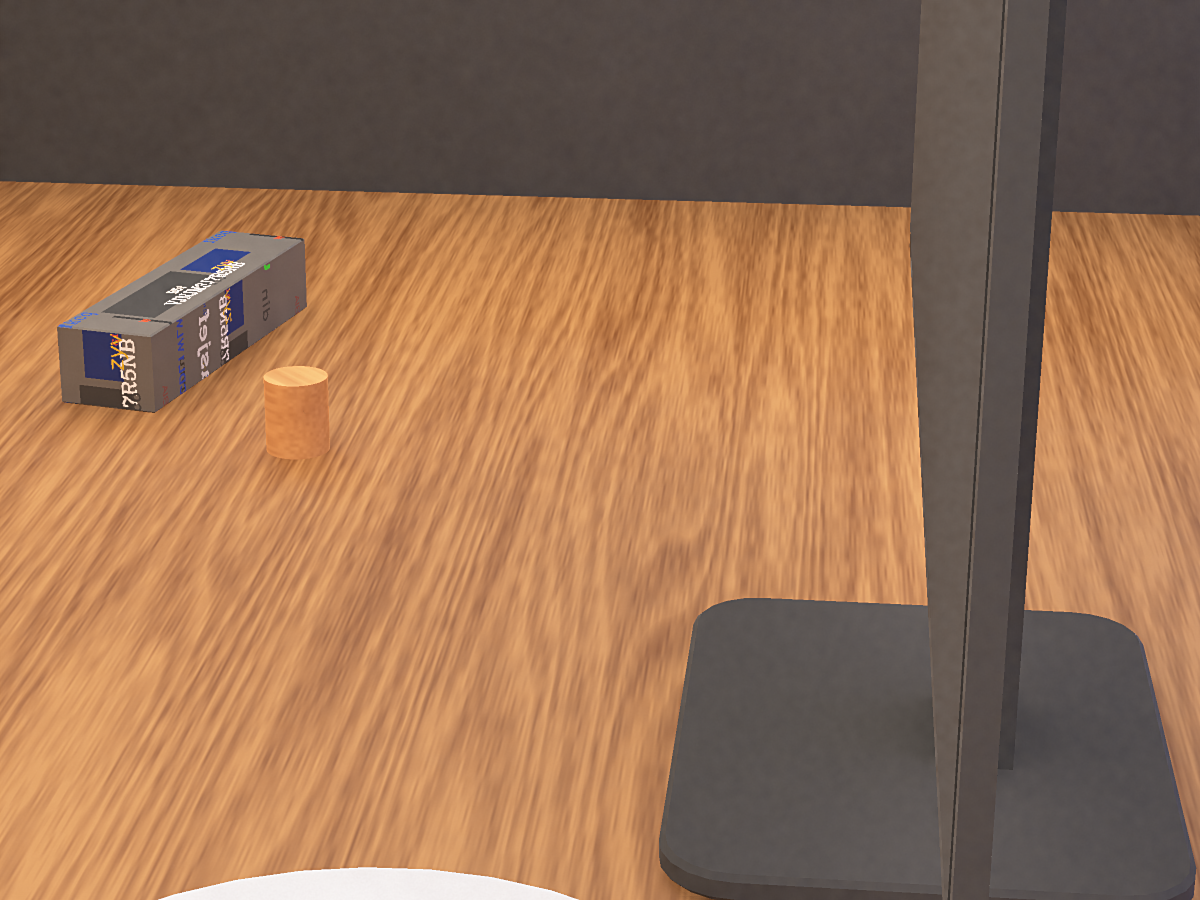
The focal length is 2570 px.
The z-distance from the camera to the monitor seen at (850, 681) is ninety-three centimetres.
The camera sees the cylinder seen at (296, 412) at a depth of one hundred sixteen centimetres.
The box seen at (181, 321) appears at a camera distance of one hundred twenty-four centimetres.
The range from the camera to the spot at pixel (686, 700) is ninety-two centimetres.
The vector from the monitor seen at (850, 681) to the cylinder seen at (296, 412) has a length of thirty-four centimetres.
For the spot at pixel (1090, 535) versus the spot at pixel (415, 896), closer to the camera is the spot at pixel (415, 896).
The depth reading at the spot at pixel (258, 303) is one hundred thirty-three centimetres.
